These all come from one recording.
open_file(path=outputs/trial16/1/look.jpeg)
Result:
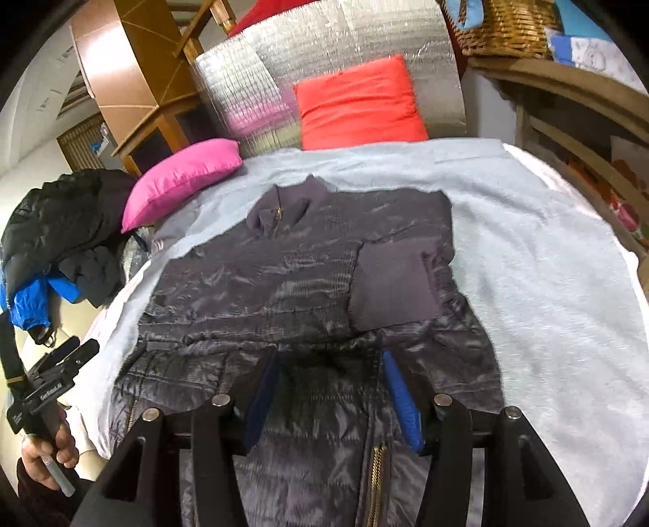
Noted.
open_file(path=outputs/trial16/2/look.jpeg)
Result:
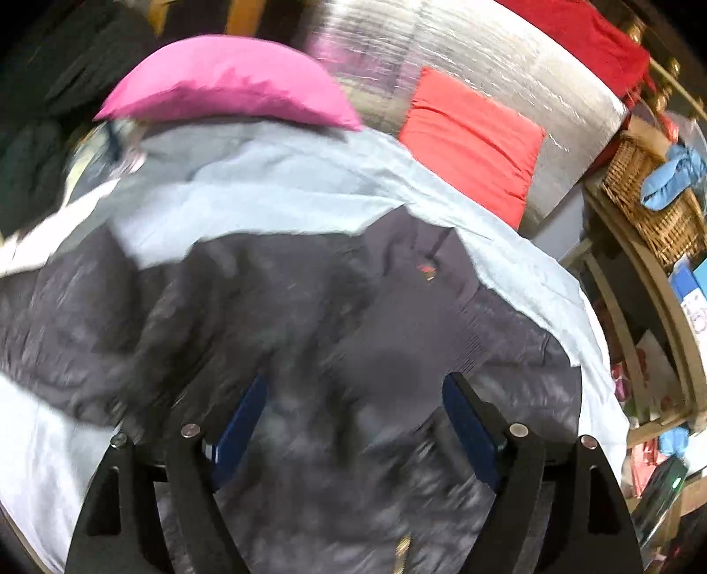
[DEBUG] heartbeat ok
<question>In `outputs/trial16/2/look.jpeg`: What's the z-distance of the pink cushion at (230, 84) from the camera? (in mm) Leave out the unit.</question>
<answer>255</answer>
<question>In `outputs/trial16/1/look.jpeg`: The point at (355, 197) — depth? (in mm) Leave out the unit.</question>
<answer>388</answer>
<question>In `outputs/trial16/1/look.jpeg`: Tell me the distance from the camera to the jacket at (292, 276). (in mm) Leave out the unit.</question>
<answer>266</answer>
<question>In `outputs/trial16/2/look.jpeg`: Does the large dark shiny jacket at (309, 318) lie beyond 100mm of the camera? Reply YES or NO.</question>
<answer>YES</answer>
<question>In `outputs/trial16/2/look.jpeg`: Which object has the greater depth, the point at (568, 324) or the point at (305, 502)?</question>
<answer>point at (568, 324)</answer>
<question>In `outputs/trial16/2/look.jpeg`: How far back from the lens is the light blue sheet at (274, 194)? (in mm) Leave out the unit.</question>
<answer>348</answer>
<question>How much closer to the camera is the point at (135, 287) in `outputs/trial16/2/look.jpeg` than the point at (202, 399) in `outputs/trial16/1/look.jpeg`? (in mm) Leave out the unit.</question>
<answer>43</answer>
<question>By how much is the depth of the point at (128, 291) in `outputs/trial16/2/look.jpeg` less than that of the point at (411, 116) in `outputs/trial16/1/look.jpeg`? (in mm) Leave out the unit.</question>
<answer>424</answer>
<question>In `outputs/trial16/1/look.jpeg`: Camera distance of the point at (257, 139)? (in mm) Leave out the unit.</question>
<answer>932</answer>
